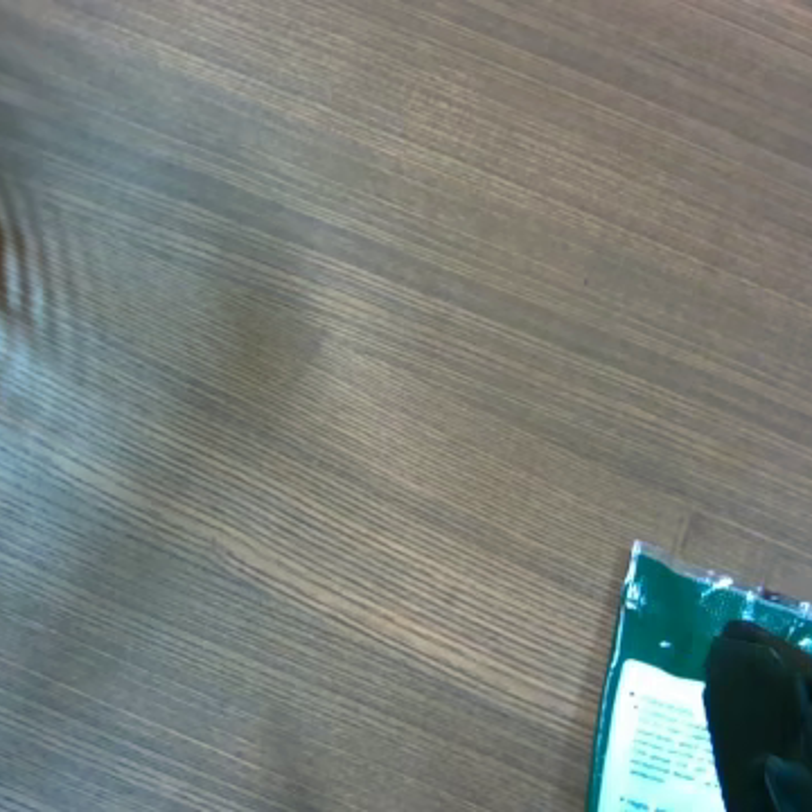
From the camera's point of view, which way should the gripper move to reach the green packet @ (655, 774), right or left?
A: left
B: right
B: right
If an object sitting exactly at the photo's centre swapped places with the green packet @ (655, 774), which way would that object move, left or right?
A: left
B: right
B: right
